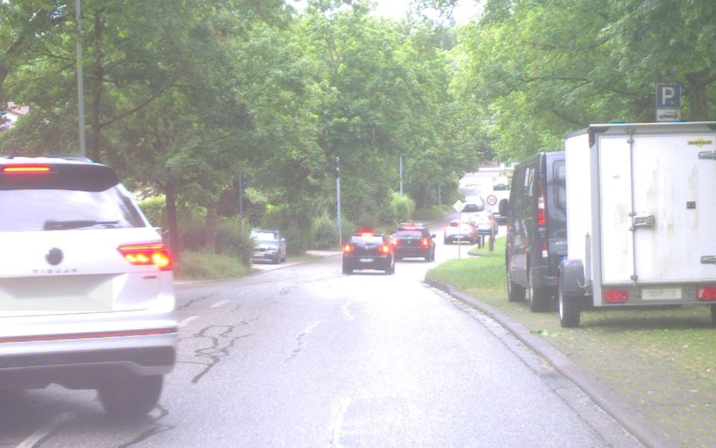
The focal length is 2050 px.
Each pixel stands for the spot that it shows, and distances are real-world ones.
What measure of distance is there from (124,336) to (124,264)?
407mm

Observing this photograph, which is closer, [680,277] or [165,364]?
[165,364]

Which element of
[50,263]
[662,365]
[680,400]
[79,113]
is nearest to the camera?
[50,263]

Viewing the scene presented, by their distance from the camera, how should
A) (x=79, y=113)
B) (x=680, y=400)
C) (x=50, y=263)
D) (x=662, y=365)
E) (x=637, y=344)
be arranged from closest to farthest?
1. (x=50, y=263)
2. (x=680, y=400)
3. (x=662, y=365)
4. (x=637, y=344)
5. (x=79, y=113)

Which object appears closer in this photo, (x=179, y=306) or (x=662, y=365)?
(x=179, y=306)

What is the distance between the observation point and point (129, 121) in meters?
55.9

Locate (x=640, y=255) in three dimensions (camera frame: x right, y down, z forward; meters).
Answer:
(2.81, 0.31, 20.32)

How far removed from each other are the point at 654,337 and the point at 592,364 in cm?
267

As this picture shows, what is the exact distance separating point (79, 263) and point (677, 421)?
149 inches

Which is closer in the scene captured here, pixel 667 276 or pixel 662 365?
pixel 662 365

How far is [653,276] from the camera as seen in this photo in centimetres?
2025

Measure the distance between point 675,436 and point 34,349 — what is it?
372 centimetres

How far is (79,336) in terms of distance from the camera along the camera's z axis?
1151 centimetres

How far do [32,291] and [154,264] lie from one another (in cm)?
86

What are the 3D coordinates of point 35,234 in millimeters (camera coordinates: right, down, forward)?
(-1803, 58, 11530)

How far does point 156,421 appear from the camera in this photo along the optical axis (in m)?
11.8

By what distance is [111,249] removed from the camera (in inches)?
459

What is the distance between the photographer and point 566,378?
51.8 feet

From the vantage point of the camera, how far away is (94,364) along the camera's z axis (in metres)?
11.5

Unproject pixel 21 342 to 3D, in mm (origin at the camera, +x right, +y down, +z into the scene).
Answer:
(-1854, 650, 11357)

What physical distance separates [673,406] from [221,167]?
60802mm

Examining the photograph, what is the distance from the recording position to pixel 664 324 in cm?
2094

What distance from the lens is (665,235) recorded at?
66.6 feet
